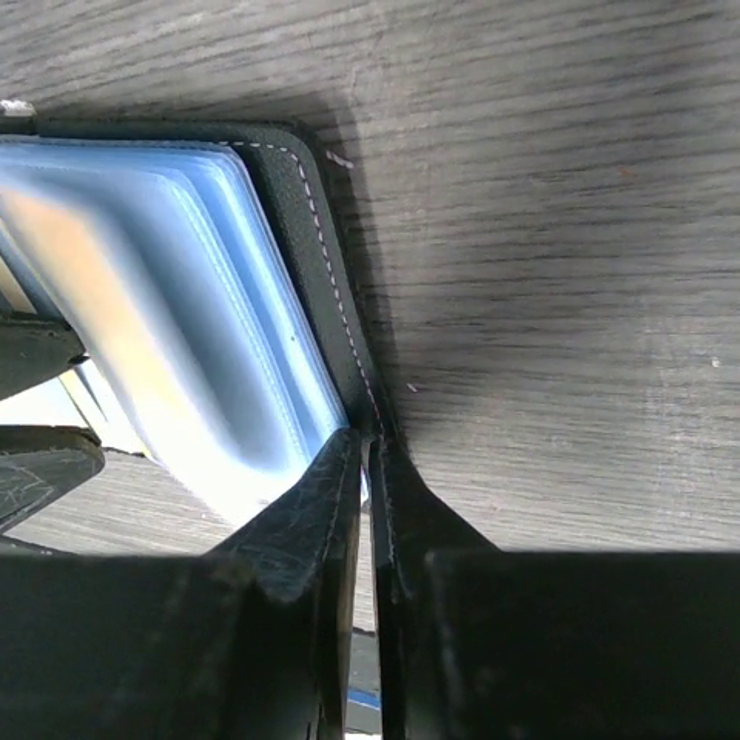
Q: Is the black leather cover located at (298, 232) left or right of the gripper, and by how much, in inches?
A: Left by 0.4 inches
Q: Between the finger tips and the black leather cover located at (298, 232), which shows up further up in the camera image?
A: The black leather cover located at (298, 232)
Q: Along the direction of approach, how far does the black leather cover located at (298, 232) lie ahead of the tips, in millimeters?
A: Roughly 7 millimeters
